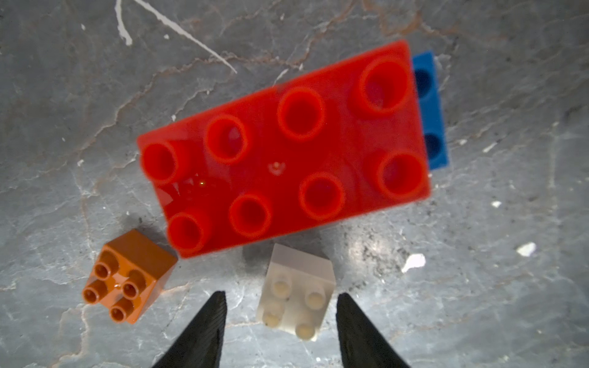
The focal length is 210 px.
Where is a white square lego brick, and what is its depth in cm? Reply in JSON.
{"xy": [298, 293], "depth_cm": 9.5}
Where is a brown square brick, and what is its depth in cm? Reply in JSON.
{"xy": [127, 277], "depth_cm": 10.3}
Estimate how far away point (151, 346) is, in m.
0.130
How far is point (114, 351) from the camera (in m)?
0.134
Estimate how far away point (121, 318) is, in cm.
10.2
